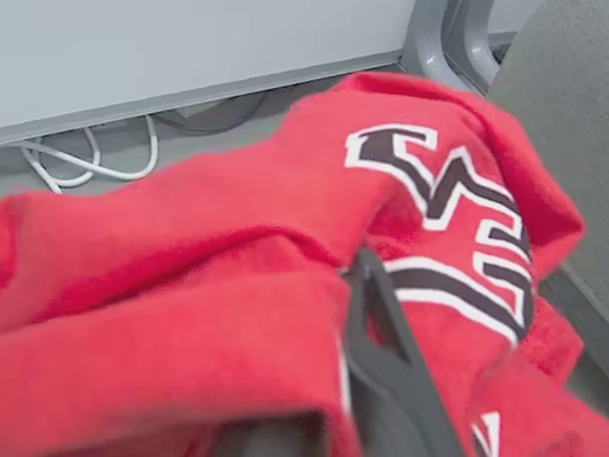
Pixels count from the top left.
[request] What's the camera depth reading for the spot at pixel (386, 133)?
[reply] 11.2 cm.
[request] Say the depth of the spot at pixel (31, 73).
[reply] 59.5 cm.
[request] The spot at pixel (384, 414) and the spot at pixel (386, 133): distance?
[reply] 5.9 cm.
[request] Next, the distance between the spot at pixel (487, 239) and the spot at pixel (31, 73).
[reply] 57.5 cm.
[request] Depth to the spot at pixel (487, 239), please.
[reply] 11.9 cm.
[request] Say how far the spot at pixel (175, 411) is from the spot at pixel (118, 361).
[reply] 0.8 cm.
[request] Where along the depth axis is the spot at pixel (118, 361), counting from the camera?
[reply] 6.7 cm.
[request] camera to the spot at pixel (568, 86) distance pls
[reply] 48.0 cm.
